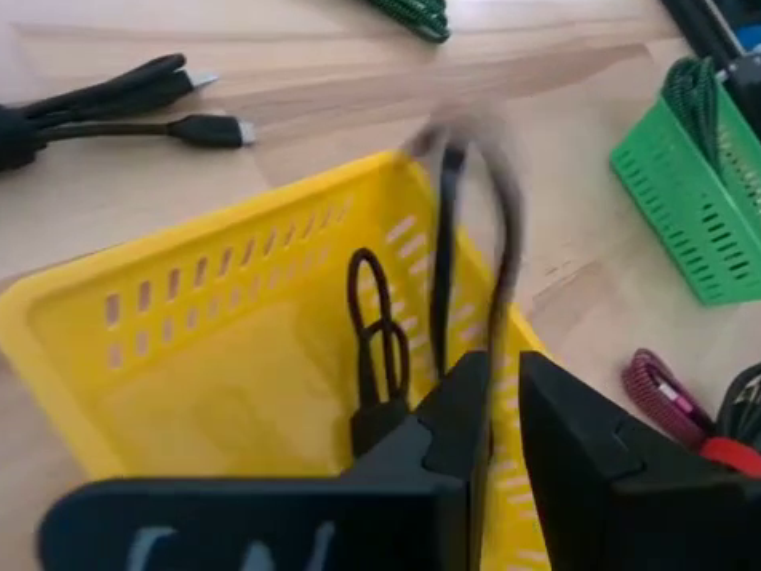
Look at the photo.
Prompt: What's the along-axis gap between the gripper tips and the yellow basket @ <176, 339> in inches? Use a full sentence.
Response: Moving straight along its axis, the tool tip reaches the level of the yellow basket @ <176, 339> after 1.4 in.

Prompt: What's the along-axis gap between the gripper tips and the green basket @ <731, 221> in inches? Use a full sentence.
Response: Moving straight along its axis, the tool tip reaches the level of the green basket @ <731, 221> after 8.3 in.

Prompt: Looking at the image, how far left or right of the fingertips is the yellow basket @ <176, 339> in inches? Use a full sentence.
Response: Compared with the fingertips, the yellow basket @ <176, 339> sits off to the side by 3.6 in to the left.

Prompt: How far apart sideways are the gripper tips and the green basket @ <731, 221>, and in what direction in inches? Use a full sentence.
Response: With respect to the gripper tips, the lateral displacement of the green basket @ <731, 221> is 6.0 in to the right.

